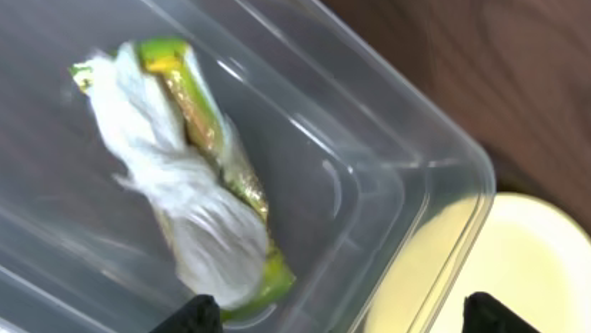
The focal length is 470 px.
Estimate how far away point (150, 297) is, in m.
0.219
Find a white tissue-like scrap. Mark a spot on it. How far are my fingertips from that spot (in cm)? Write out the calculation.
Where the fingertips would meet: pixel (333, 318), depth ≈ 9.5 cm
White tissue-like scrap: pixel (217, 233), depth ≈ 20.6 cm
Ahead = object depth − fingertip depth = 20.6 − 9.5 = 11.1 cm
Right of the fingertips ≈ -5.2 cm
Down from the fingertips ≈ 0.2 cm
Total distance = √(ahead² + right² + down²) = √(11.1² + (-5.2)² + 0.2²) = 12.3 cm
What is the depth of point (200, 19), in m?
0.241
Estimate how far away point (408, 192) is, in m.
0.270
